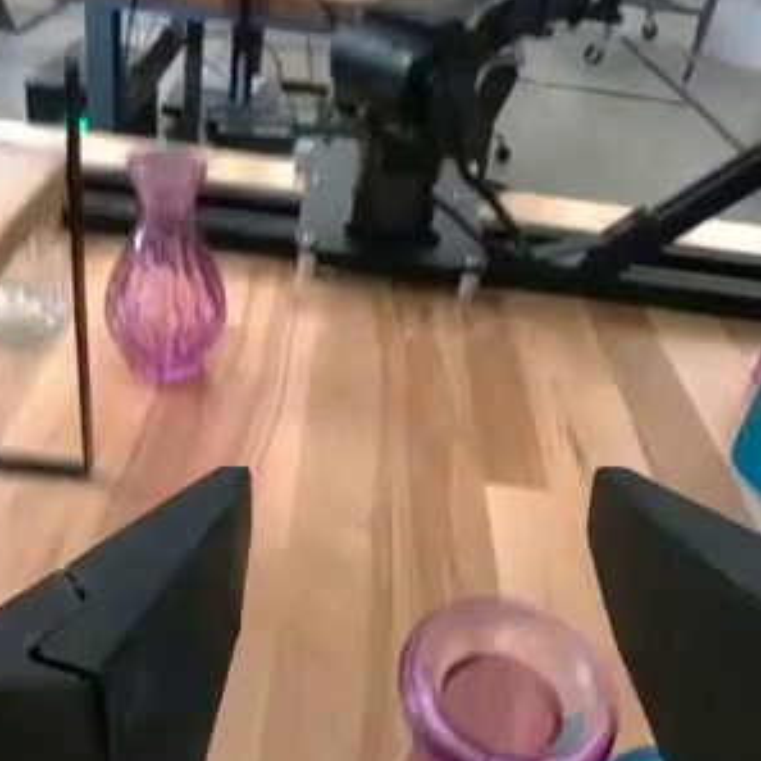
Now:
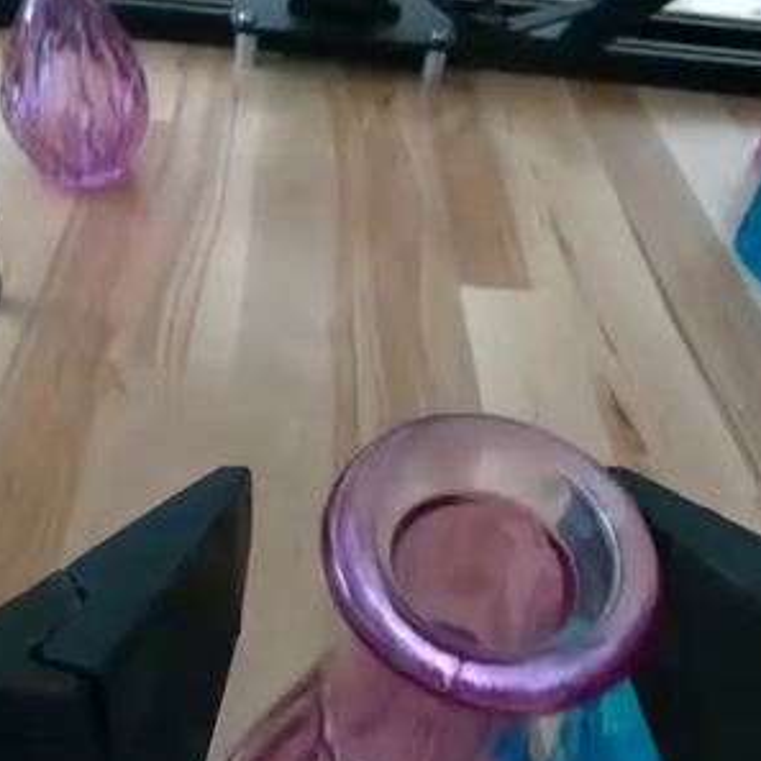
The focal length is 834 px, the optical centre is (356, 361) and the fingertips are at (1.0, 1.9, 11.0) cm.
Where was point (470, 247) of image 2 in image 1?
[494, 449]
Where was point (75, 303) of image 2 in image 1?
[152, 481]
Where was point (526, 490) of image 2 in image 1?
[534, 653]
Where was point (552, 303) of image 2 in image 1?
[566, 505]
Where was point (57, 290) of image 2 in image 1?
[138, 469]
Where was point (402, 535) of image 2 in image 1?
[448, 680]
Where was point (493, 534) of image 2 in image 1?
[508, 683]
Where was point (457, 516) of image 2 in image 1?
[484, 670]
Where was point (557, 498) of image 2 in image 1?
[555, 660]
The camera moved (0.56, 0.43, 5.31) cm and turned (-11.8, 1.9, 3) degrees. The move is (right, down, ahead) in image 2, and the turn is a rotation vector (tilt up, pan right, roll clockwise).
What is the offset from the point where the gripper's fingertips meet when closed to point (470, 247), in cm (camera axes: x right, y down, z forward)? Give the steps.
Match in image 1: (494, 449)
Lens distortion: small
Without the rotation = (494, 449) rotated by (11.8, -1.9, -3) degrees = (466, 270)
Shift in y = 270 - 247 = 23 px
Pixels from centre = 270 - 361 = -91 px
Depth = (focal length × move down - pixels from centre × move ahead) / shift = (834 × 0.43 - (-91) × 5.31) / 23 = (358.62 - (-483.21)) / 23 = 841.83 / 23 = 36.6 cm
Right of the camera = (x - centre x) × depth / focal length = (470 - 356) × 36.6 / 834 = 5.0 cm
Down from the camera = (y - centre y) × depth / focal length = (247 - 361) × 36.6 / 834 = -5.0 cm
Offset = (right, down, depth) - fingertips = (5.0, -5.0, 36.6) - (1.0, 1.9, 11.0) = (4.0, -6.9, 25.6) cm
Between the fingers? no
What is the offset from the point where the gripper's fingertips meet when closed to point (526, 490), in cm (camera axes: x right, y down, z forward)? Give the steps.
Match in image 1: (534, 653)
Lens distortion: small, but the shift is too small to rely on once the turn is undone
Depth by eye ≈ 9.1 cm
Right of the camera = (x - centre x) × depth / focal length = (526 - 356) × 9.1 / 834 = 1.9 cm
Down from the camera = (y - centre y) × depth / focal length = (490 - 361) × 9.1 / 834 = 1.4 cm
Offset = (right, down, depth) - fingertips = (1.9, 1.4, 9.1) - (1.0, 1.9, 11.0) = (0.9, -0.5, -1.9) cm
Between the fingers? maybe
